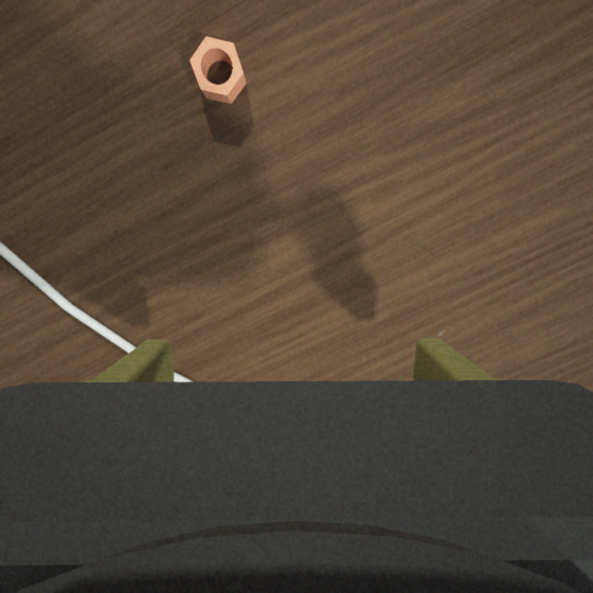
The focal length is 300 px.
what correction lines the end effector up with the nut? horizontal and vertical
left: 30 mm, then up: 107 mm
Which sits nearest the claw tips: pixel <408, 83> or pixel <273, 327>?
pixel <273, 327>
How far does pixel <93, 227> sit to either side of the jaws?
left: 83 mm
